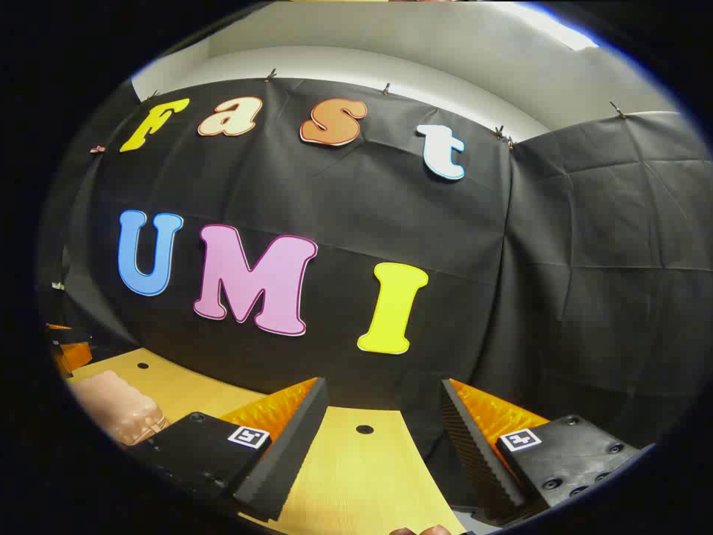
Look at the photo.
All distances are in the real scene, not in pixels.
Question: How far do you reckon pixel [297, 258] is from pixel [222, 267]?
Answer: About 23.3 cm

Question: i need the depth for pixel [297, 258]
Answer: About 64.3 cm

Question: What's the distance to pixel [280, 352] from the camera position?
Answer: About 64.4 cm

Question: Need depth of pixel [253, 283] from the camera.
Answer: About 62.8 cm

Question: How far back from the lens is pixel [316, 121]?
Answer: About 65.9 cm

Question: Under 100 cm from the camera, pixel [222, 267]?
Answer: Yes

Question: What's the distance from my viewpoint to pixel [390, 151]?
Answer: About 68.9 cm

